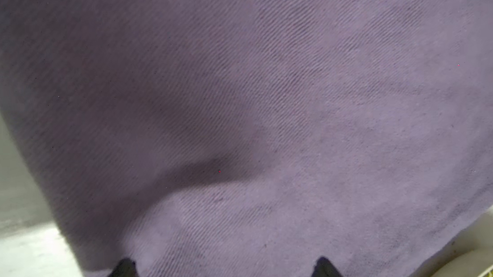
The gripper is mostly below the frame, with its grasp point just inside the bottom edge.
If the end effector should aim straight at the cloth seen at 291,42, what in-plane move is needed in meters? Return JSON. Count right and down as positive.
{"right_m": 0.024, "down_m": -0.059}
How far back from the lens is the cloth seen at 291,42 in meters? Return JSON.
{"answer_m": 0.100}
